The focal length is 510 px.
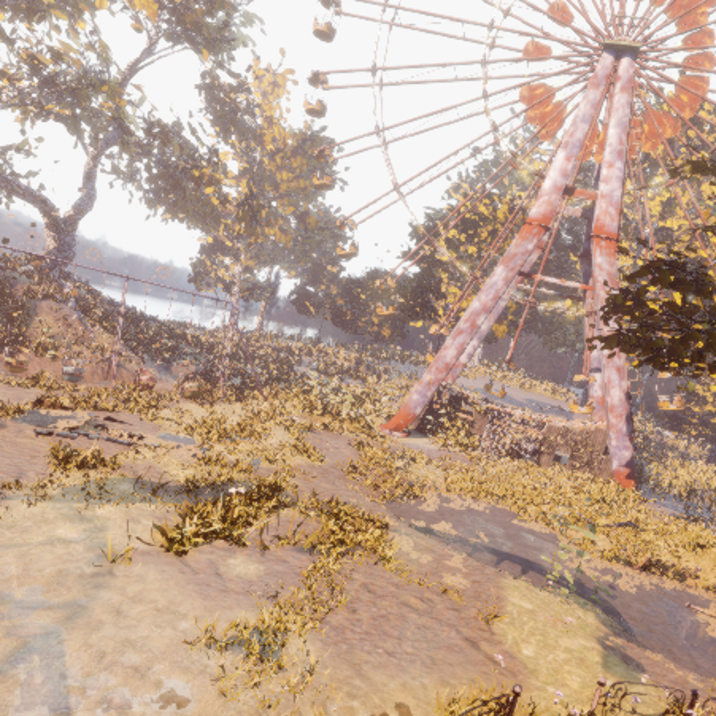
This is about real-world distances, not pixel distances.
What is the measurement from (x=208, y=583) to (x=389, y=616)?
158 inches

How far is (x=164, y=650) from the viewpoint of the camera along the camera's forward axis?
8.43 meters

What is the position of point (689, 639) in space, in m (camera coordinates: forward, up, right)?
(13.56, -8.37, 9.89)

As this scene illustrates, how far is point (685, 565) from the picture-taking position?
735 inches

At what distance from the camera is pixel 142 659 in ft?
26.6

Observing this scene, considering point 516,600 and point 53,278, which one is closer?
point 516,600

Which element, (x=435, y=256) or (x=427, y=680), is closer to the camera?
(x=427, y=680)

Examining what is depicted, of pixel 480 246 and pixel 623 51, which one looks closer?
pixel 623 51

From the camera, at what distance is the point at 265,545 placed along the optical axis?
41.7 ft

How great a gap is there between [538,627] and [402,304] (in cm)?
4358

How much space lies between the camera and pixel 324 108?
41.2 meters

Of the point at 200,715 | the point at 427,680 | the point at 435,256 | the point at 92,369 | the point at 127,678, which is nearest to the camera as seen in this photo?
the point at 200,715

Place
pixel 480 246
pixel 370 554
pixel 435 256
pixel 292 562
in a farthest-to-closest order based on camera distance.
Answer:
1. pixel 435 256
2. pixel 480 246
3. pixel 370 554
4. pixel 292 562

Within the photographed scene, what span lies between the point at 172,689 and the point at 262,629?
1827mm

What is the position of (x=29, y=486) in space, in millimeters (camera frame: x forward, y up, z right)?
(13835, -3471, -8601)

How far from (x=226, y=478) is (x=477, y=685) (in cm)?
1073

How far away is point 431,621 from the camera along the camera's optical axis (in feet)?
35.7

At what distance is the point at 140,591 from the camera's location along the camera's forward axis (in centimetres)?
1005

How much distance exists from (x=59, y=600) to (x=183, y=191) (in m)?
46.5

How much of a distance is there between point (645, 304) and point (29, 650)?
23119mm

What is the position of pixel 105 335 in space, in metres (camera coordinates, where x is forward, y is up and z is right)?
(35.99, 1.24, -16.78)

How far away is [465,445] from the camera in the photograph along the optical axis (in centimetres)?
3278

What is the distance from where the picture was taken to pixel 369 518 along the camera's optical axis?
16.4 meters
